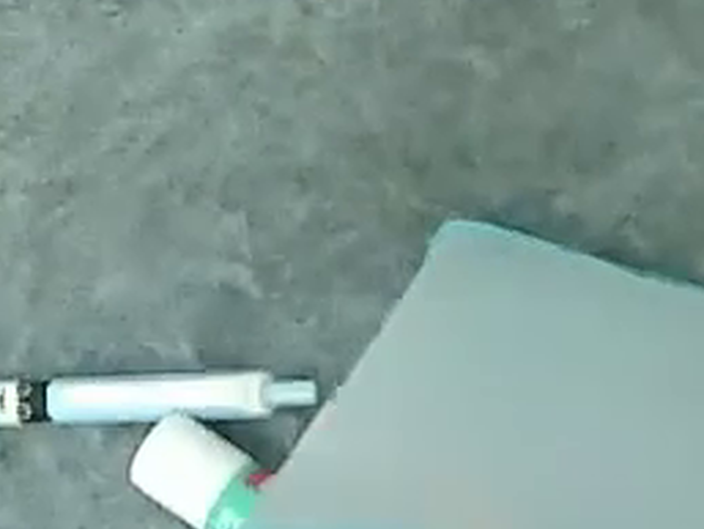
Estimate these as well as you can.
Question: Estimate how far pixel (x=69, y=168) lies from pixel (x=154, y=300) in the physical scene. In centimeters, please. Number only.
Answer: 4

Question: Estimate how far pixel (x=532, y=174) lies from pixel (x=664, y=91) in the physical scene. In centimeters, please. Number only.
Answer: 3

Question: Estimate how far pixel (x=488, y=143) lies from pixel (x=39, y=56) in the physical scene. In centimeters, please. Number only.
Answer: 11

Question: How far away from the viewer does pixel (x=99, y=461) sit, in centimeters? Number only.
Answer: 28

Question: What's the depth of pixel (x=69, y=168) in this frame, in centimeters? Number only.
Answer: 30

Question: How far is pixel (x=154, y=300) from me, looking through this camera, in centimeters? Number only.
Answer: 29

